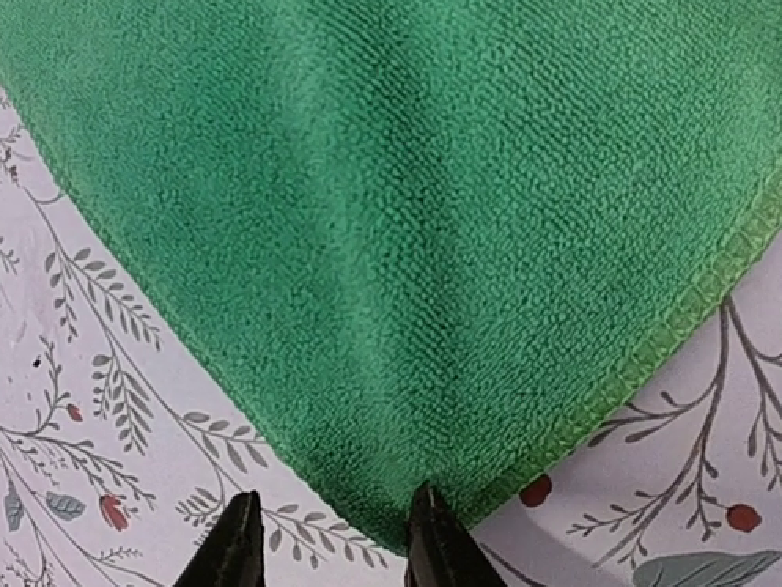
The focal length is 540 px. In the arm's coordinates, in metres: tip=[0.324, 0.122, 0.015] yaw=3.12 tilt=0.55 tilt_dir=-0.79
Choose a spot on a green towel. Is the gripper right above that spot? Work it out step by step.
Green towel: pixel (431, 140)
Going straight down, the gripper lands at: (340, 506)
Offset right in the image: about 0.018 m
Offset up in the image: about 0.067 m
Image right, in the arm's axes = (cos(yaw), sin(yaw)) = (cos(3.12), sin(3.12)) = (-1.000, 0.022)
Image up, in the arm's axes = (-sin(yaw), cos(yaw)) = (-0.022, -1.000)
Move = offset right * image right + offset up * image up = 0.018 * (-1.000, 0.022) + 0.067 * (-0.022, -1.000) = (-0.019, -0.067) m
Target = tip + move = (0.324, 0.122) + (-0.019, -0.067) = (0.305, 0.055) m
Length of the move = sqrt((-0.019)^2 + (-0.067)^2) = 0.070 m
Lined up (within 0.02 m)? 0.070 >= 0.02, so no
